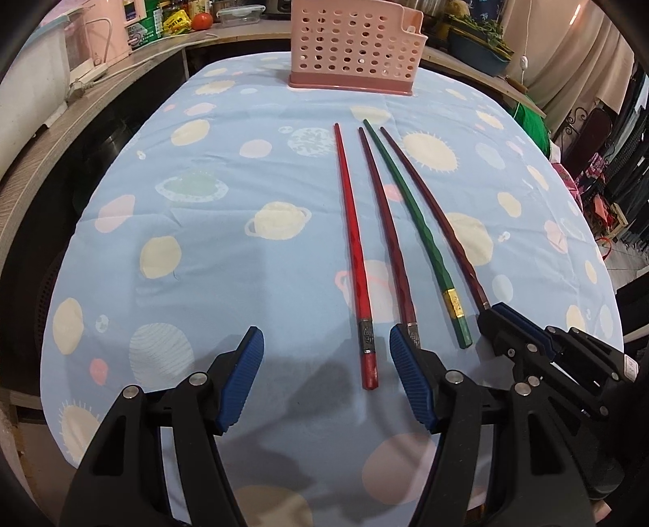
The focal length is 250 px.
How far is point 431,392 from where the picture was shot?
69 millimetres

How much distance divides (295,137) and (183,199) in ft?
0.39

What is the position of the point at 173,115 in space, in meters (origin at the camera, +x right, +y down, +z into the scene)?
(-0.194, -0.189, 0.235)

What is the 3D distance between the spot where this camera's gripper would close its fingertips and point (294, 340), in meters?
0.02

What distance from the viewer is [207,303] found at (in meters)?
0.14

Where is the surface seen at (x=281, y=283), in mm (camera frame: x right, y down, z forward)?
(-26, 12, 146)

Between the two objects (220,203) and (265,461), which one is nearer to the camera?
(265,461)

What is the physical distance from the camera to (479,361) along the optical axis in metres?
0.13

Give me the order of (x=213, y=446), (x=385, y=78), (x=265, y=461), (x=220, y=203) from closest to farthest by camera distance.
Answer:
(x=213, y=446), (x=265, y=461), (x=220, y=203), (x=385, y=78)

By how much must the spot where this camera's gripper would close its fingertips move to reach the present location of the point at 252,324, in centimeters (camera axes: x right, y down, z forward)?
(-4.0, 0.0, 0.3)

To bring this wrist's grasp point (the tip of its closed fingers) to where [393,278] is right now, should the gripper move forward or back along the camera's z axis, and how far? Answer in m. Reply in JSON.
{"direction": "forward", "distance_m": 0.024}

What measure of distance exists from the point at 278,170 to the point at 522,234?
0.772ft

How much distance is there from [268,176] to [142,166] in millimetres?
140

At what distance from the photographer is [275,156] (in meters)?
0.20

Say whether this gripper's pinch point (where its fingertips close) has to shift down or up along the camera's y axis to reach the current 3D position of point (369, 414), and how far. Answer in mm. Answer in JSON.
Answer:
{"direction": "down", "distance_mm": 47}

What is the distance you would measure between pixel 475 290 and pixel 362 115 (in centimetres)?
21.9

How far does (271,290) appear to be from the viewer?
14.4 cm

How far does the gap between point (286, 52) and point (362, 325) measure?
54.7 centimetres

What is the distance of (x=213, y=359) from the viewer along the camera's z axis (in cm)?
12.1

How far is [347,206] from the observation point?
0.18 m

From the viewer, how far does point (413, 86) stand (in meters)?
0.32

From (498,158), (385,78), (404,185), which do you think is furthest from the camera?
(385,78)

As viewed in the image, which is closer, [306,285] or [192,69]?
[306,285]

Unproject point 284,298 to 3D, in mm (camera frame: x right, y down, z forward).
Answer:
(-24, 21, 142)

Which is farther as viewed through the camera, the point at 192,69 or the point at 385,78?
the point at 192,69

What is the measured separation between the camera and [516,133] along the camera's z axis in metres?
0.32

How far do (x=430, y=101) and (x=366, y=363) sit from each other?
36.9 centimetres
